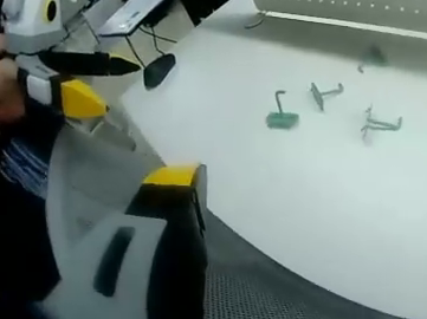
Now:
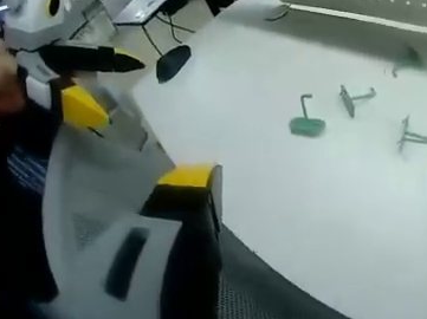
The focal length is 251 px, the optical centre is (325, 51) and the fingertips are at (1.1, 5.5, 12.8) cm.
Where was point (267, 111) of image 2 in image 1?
[246, 110]
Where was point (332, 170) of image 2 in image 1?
[305, 157]
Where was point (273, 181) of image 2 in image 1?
[253, 170]
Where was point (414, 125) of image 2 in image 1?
[377, 114]
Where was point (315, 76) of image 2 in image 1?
[288, 76]
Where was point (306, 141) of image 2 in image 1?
[281, 133]
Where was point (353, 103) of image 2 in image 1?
[322, 98]
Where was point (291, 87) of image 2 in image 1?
[267, 87]
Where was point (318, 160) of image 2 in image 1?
[292, 150]
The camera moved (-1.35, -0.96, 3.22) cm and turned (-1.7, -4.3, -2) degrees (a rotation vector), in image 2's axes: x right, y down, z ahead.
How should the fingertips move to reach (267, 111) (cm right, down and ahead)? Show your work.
Same point in image 1: (246, 110)
Lens distortion: small
Without the rotation = (246, 110) rotated by (1.7, 4.3, 2) degrees = (265, 99)
Disparity in y = 99 - 111 = -12 px
Pixels from centre = 99 - 51 = 48 px
Depth = (focal length * move down - pixels from centre * move ahead) / disparity = (251 * (-0.96) - 48 * 3.22) / (-12) = (-240.96 - 154.56) / (-12) = -395.52 / (-12) = 33.0 cm
Right of the camera: about -7.8 cm
Down from the camera: about 8.3 cm
From the fingertips = (right, down, depth) - fingertips = (-7.8, 8.3, 33.0) - (1.1, 5.5, 12.8) = (-8.9, 2.8, 20.2) cm
Between the fingers? no
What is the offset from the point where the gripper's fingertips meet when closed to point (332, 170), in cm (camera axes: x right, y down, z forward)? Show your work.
Same point in image 1: (305, 157)
Lens distortion: too large to triangulate
Depth: about 24.1 cm
Right of the camera: about 0.8 cm
Down from the camera: about 12.5 cm
From the fingertips = (right, down, depth) - fingertips = (0.8, 12.5, 24.1) - (1.1, 5.5, 12.8) = (-0.3, 7.0, 11.3) cm
Between the fingers? no
